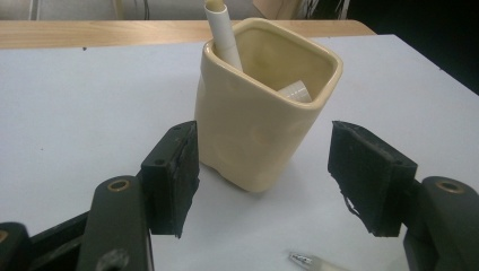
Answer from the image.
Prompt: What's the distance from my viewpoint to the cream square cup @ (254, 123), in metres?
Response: The range from the camera to the cream square cup @ (254, 123) is 0.153 metres.

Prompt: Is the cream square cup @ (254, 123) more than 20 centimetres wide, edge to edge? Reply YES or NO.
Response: NO.

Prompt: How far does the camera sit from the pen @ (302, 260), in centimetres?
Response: In camera coordinates, the pen @ (302, 260) has a depth of 18.8 centimetres.

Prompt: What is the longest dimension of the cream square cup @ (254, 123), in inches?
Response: The real-world length of the cream square cup @ (254, 123) comes to approximately 5.0 inches.

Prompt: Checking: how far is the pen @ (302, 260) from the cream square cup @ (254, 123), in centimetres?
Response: The 3D distance between the pen @ (302, 260) and the cream square cup @ (254, 123) comes to 11.7 centimetres.

